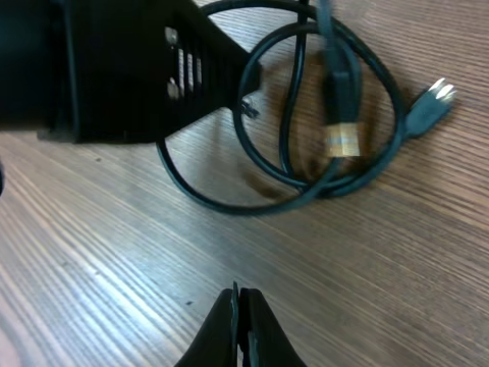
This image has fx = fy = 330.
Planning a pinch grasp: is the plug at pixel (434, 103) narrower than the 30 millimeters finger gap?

Yes

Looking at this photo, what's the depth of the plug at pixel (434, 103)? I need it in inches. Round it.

6 inches

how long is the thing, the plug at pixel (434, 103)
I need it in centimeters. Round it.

3 centimeters

